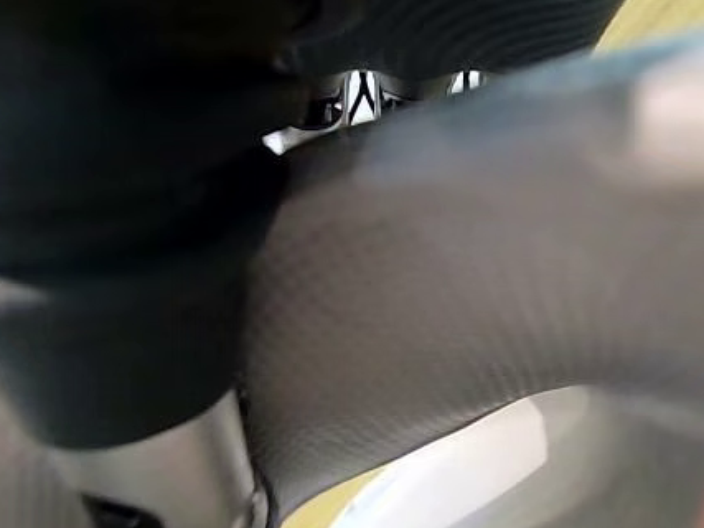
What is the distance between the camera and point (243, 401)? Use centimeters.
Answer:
8.1
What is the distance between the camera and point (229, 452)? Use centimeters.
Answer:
7.4
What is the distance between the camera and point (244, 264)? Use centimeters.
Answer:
6.4
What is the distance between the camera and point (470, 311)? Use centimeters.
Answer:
8.0
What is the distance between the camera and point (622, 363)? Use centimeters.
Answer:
8.6
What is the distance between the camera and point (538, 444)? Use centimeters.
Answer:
11.4
